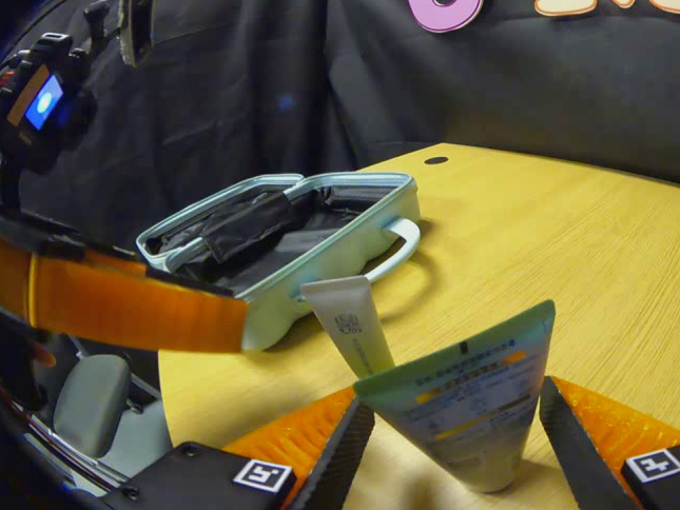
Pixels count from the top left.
- Pick the farther one: the green-and-white tube at pixel 464,413 or point 408,61.
- Point 408,61 is further away.
- Pick the farther one: point 431,278 or point 569,327.
- Point 431,278 is further away.
- Pick the farther one: point 492,437 or point 547,104.
- Point 547,104 is further away.
- Please report the distance between the lens and point 276,274.
- Estimated at 0.342m.
- Point 547,104 to the green-and-white tube at pixel 464,413, how far?
- Around 0.672m, point to point.
- I'd like the distance from the camera to point 264,324.
- It's roughly 0.346m from the lens.
